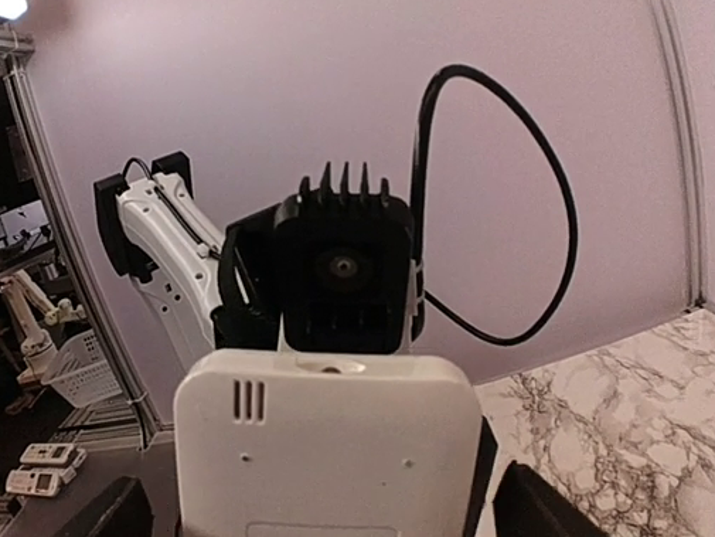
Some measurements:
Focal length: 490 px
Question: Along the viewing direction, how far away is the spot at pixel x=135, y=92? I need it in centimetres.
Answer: 65.3

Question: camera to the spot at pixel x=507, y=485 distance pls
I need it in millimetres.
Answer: 86

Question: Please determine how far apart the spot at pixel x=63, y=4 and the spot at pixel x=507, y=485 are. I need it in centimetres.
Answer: 85.2

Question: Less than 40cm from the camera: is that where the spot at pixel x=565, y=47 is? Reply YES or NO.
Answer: NO

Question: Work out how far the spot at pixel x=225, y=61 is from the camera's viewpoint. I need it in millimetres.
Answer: 642

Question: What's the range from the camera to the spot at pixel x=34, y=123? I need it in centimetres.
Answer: 65.4

